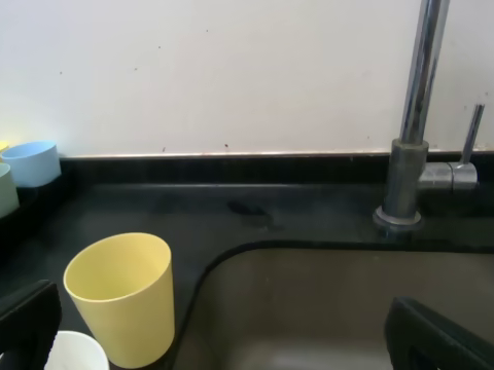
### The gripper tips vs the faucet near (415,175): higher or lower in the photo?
Lower.

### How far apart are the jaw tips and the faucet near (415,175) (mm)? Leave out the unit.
324

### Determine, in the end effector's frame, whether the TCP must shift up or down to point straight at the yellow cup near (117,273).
down

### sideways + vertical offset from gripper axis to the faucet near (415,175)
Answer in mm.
195 right and 77 down

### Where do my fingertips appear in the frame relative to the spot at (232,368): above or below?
Above.

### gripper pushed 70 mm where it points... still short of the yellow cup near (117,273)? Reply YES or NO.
YES.

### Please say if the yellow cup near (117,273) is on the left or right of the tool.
left

